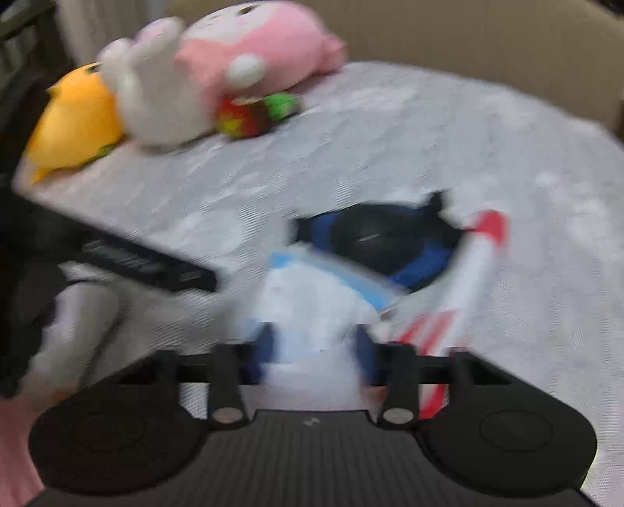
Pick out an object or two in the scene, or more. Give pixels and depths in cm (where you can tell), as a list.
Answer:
- yellow plush [78,121]
- white cloth [312,312]
- beige headboard [468,39]: 43.2 cm

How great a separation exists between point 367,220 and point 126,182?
370mm

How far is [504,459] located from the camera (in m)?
0.037

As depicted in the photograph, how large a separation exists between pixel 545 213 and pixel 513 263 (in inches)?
3.83

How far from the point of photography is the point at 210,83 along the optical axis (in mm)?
330

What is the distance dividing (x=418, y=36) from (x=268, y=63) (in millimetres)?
399

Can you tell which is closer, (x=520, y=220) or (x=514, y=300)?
(x=514, y=300)

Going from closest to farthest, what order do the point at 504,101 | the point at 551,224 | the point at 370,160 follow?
1. the point at 551,224
2. the point at 370,160
3. the point at 504,101

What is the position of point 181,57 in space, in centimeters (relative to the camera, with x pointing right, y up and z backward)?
(-18.2, 28.8, -29.5)

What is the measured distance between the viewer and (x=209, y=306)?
0.740 ft

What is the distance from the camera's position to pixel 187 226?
0.285m

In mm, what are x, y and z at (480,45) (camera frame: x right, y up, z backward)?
(374, 492, -429)

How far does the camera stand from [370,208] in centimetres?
23.5

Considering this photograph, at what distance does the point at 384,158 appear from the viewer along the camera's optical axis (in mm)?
316

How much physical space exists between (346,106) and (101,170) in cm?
45.8

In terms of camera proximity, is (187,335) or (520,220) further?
(520,220)

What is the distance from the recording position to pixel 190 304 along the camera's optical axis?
0.747 ft

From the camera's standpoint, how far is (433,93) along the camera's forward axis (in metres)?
0.428
